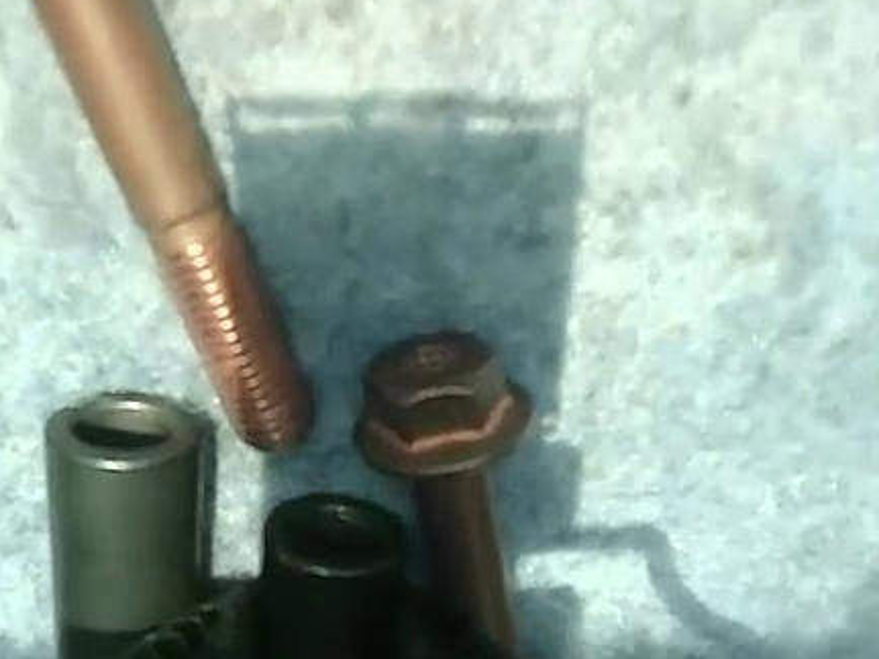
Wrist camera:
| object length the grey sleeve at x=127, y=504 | 3.1cm |
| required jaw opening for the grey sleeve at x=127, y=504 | 1.8cm |
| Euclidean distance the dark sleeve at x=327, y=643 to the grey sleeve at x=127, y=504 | 2.9cm |
